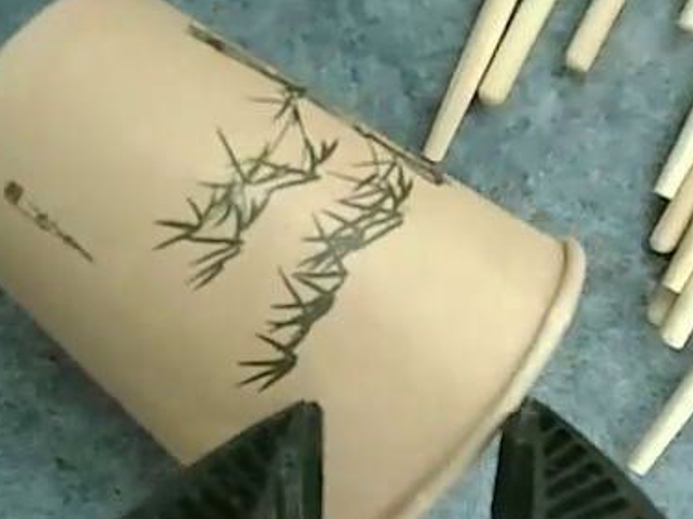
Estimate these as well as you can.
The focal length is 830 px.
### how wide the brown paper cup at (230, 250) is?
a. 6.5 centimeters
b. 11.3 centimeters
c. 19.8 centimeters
a. 6.5 centimeters

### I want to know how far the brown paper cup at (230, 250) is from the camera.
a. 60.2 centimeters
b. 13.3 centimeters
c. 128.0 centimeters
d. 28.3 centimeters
b. 13.3 centimeters

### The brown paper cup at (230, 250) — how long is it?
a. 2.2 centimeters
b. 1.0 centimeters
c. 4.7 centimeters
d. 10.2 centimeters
d. 10.2 centimeters

